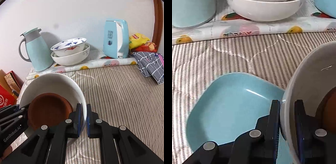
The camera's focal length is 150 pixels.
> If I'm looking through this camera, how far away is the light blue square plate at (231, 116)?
22.0 cm
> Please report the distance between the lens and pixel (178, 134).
20.9 cm
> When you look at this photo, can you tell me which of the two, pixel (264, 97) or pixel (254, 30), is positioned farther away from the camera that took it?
Pixel (254, 30)
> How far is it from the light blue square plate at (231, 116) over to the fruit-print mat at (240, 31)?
17.3 cm
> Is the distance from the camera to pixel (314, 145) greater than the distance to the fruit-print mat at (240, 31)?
No
